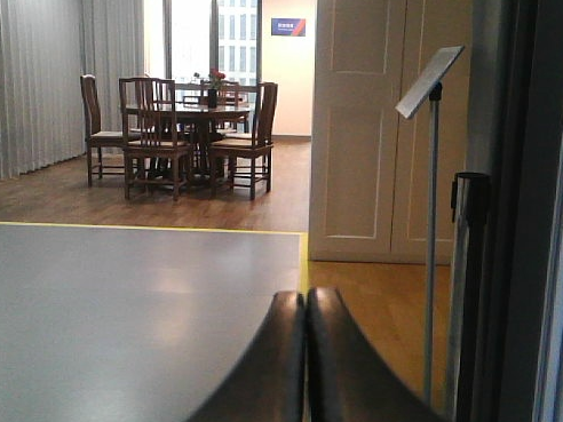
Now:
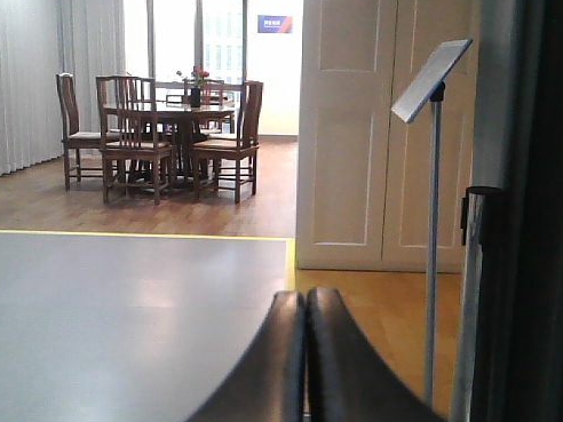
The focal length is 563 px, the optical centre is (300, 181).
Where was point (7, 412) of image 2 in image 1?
[48, 381]
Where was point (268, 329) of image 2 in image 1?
on the gripper
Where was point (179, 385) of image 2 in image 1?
[201, 361]
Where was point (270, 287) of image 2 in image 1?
[284, 278]
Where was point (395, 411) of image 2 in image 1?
on the gripper
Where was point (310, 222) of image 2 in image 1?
[322, 216]
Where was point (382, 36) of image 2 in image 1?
[391, 39]
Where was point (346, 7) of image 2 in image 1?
[357, 13]
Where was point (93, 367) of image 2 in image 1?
[123, 344]
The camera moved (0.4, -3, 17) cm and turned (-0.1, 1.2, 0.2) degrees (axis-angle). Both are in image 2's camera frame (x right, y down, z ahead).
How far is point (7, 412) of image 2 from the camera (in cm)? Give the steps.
Match in image 1: (48, 381)
Lens distortion: small
With the camera's turn undone = (48, 381) rotated by (0.1, -1.2, -0.2) degrees = (35, 383)
Parallax in y = 383 - 412 = -29 px
Pixels from centre = 383 - 181 = 202 px
Depth = (focal length · move down - pixels from centre · move ahead) / parallax = (563 · (-3) - 202 · 17) / (-29) = (-1689 - 3434) / (-29) = -5123 / (-29) = 176.7 cm
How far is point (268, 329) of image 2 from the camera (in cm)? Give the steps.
Match in image 1: it moves with the camera, so can't triangulate
Depth ≈ 9.5 cm
